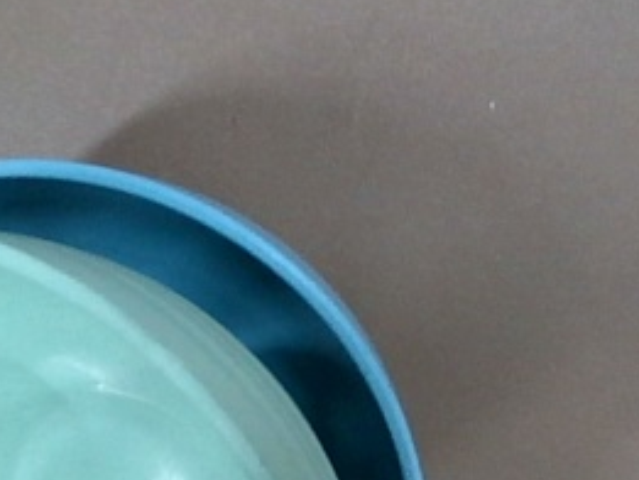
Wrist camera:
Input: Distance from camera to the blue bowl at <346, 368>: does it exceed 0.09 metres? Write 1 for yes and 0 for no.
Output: 1
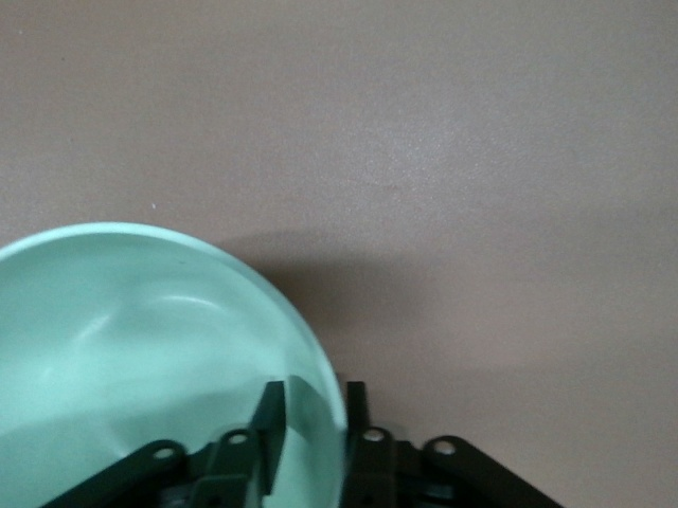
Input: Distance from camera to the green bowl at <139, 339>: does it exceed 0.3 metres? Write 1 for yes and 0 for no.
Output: 0
